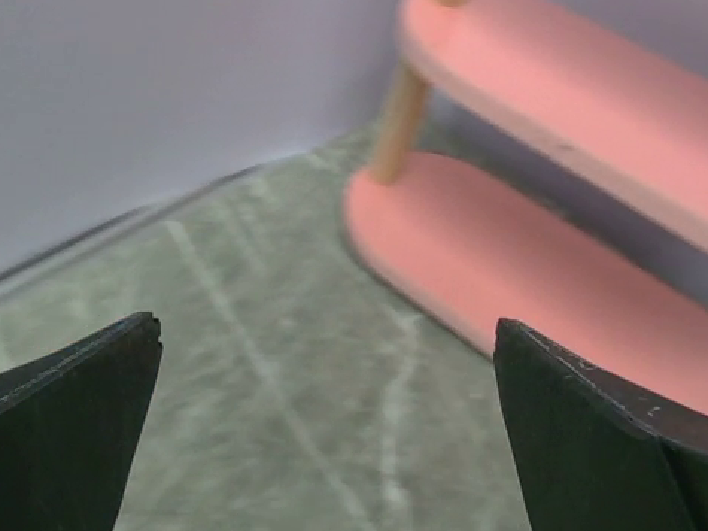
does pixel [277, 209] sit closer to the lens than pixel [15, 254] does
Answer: No.
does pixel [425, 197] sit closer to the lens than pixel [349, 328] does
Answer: No.
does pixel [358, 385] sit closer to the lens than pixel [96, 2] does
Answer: No.
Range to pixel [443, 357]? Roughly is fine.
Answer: Estimated at 45cm.
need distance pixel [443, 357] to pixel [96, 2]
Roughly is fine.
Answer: Around 33cm.
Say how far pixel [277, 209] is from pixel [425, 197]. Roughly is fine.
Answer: Roughly 13cm.
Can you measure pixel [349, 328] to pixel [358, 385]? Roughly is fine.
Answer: They're about 5cm apart.
